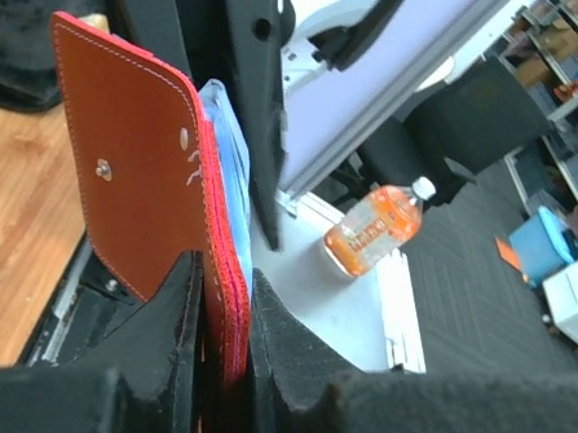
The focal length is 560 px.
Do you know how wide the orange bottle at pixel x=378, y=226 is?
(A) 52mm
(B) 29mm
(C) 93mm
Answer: (C)
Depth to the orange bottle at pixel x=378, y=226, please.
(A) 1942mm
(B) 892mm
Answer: (B)
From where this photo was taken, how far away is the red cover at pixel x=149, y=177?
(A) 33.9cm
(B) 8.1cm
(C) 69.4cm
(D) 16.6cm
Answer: (D)
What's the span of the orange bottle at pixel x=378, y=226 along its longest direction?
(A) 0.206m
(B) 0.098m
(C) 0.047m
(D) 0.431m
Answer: (A)
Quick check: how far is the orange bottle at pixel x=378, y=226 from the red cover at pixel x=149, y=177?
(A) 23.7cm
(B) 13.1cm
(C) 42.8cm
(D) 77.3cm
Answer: (D)
